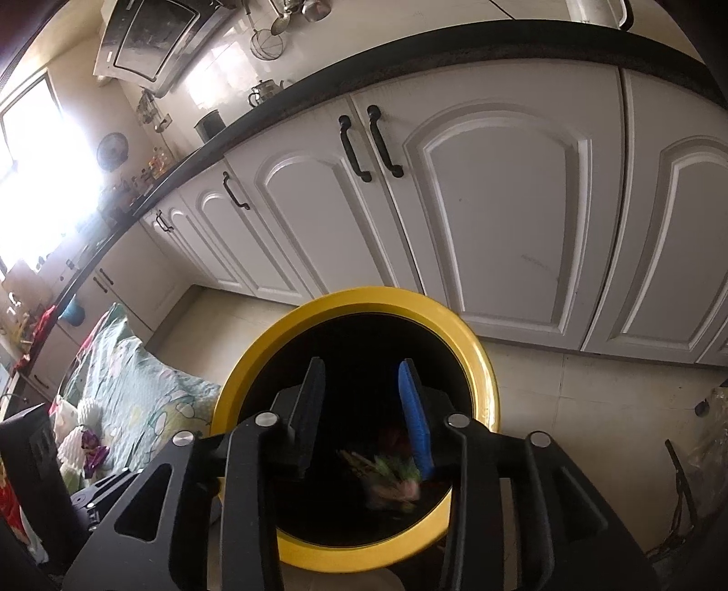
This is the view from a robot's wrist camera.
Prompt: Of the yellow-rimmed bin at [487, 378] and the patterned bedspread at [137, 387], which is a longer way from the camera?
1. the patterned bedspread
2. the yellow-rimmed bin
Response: 1.

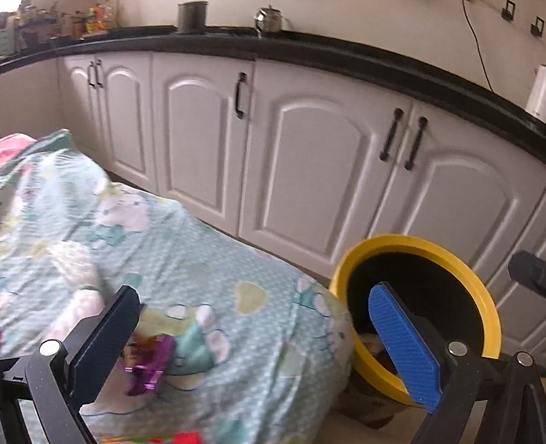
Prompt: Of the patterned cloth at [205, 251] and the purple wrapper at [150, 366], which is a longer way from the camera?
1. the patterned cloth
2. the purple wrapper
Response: 1.

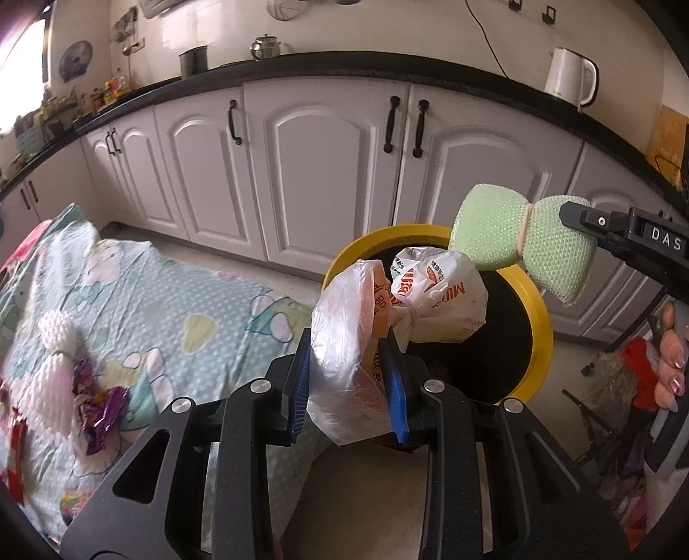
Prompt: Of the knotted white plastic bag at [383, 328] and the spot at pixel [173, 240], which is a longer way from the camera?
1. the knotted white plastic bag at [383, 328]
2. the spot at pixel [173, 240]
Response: 2.

